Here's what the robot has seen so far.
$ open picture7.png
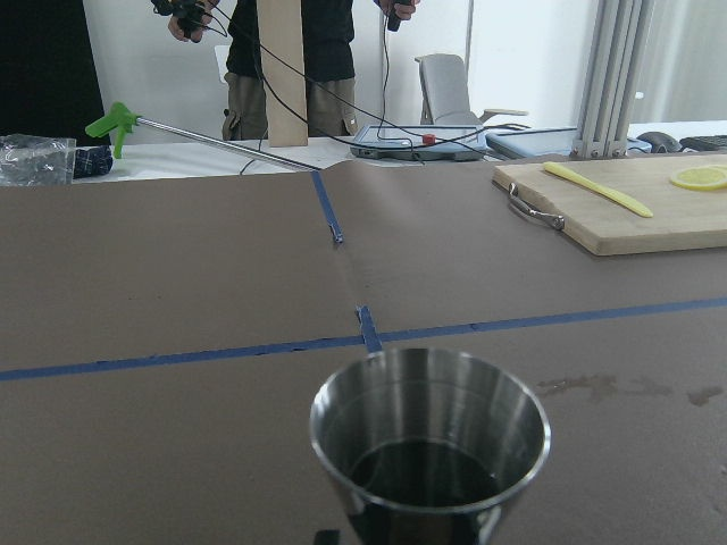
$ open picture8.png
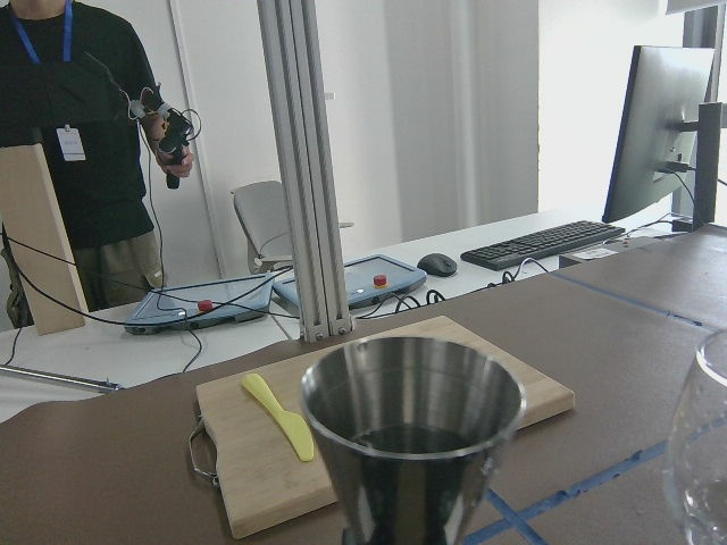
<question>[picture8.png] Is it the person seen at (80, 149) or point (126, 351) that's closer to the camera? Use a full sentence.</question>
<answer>Of the person seen at (80, 149) and point (126, 351), the camera is closer to point (126, 351).</answer>
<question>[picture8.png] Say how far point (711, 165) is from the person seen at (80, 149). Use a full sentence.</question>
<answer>The actual distance between point (711, 165) and the person seen at (80, 149) is close to 1519 millimeters.</answer>
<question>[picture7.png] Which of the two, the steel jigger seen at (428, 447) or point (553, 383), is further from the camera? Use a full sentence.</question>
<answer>Given the steel jigger seen at (428, 447) and point (553, 383), the farther one from the lens is point (553, 383).</answer>
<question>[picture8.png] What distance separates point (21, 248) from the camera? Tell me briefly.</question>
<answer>The camera sees point (21, 248) at a depth of 1080 millimeters.</answer>
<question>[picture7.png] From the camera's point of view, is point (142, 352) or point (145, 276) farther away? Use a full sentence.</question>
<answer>In terms of distance to the camera, between point (145, 276) and point (142, 352) the larger belongs to point (145, 276).</answer>
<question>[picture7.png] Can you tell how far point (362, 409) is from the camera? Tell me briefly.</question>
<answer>Point (362, 409) lies at roughly 163 millimeters from the camera.</answer>
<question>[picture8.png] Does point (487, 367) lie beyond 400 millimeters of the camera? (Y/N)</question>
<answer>N</answer>
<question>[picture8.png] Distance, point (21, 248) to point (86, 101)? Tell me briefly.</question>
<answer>The distance of point (21, 248) from point (86, 101) is about 329 millimeters.</answer>
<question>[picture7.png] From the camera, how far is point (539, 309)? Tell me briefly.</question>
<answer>Point (539, 309) appears at a camera distance of 376 millimeters.</answer>
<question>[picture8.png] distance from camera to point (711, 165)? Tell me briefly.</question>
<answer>Along the camera's viewing axis, point (711, 165) is 1075 millimeters out.</answer>
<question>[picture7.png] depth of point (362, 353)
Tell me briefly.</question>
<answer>Point (362, 353) appears at a camera distance of 328 millimeters.</answer>
